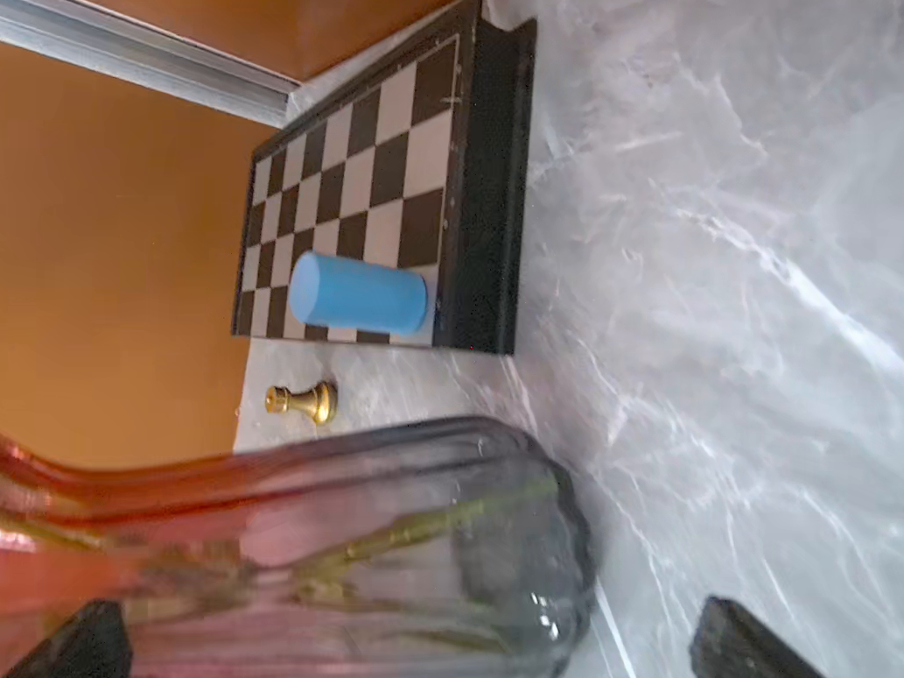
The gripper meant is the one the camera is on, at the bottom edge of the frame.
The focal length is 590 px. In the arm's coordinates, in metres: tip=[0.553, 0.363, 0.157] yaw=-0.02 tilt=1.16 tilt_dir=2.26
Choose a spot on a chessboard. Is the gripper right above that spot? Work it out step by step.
Chessboard: pixel (389, 180)
Going straight down, the gripper lands at: (810, 576)
Offset right in the image ~ -0.159 m
Offset up in the image ~ 0.174 m
Image right, in the arm's axes = (cos(yaw), sin(yaw)) = (cos(-0.02), sin(-0.02)) = (1.000, -0.020)
Image up, in the arm's axes = (-sin(yaw), cos(yaw)) = (0.020, 1.000)
Move = offset right * image right + offset up * image up = -0.159 * (1.000, -0.020) + 0.174 * (0.020, 1.000) = (-0.156, 0.177) m
New position = tip + move = (0.553, 0.363) + (-0.156, 0.177) = (0.397, 0.540) m
Length of the move = sqrt((-0.156)**2 + 0.177**2) = 0.236 m
Lined up (within 0.02 m)? 0.236 >= 0.02, so no
